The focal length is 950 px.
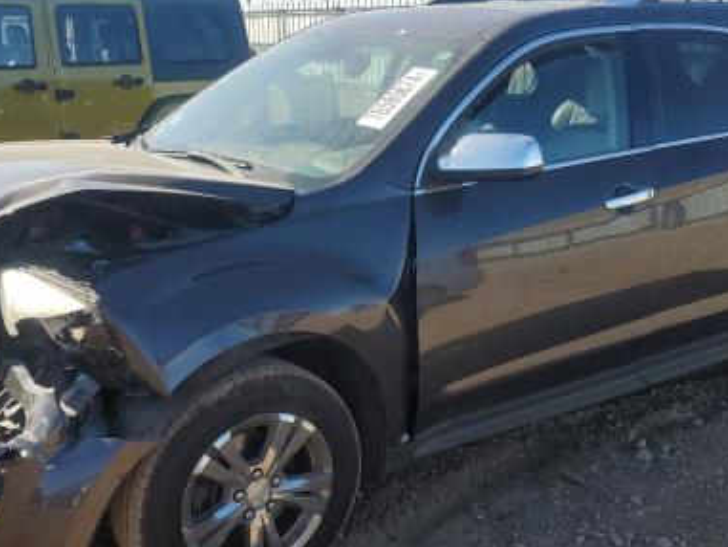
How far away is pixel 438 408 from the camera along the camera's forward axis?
329cm

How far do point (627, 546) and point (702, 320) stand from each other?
1157mm

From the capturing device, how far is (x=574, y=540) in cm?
341

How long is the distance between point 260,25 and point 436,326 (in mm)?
23778

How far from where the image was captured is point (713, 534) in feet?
11.4

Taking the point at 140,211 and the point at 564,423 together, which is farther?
the point at 564,423

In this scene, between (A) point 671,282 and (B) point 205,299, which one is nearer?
(B) point 205,299

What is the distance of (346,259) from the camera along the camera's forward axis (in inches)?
117

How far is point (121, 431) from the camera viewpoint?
2575 mm

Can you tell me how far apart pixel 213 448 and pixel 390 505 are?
3.65 feet

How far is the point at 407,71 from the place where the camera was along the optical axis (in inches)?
136

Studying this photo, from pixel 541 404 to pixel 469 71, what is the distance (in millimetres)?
1267

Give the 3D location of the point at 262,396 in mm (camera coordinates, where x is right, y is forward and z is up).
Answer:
(-300, 2792, -366)

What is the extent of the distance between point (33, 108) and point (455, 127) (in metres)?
5.89

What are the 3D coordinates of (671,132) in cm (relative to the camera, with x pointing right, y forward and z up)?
(123, 380, 56)

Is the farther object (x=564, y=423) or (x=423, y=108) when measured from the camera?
(x=564, y=423)

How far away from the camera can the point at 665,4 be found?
13.2ft

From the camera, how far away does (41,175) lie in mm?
2951

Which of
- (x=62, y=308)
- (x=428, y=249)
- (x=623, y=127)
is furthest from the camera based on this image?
(x=623, y=127)

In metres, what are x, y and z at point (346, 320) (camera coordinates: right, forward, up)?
(-0.05, 2.95, -0.15)

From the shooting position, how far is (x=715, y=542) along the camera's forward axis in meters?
3.42

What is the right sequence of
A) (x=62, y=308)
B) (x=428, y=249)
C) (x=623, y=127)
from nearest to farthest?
(x=62, y=308) → (x=428, y=249) → (x=623, y=127)

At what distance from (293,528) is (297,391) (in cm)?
49
